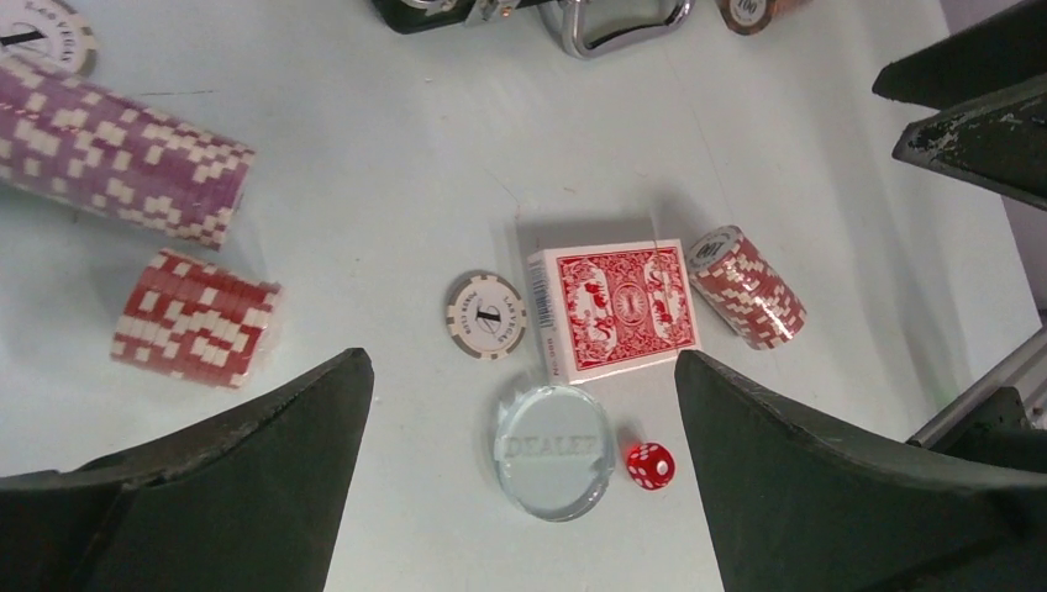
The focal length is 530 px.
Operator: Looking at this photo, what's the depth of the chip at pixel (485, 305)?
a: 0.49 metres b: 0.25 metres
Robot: b
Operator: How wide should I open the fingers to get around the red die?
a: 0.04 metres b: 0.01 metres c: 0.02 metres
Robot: c
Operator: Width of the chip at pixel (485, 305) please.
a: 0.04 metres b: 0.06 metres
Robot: a
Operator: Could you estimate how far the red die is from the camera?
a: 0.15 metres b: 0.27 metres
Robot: b
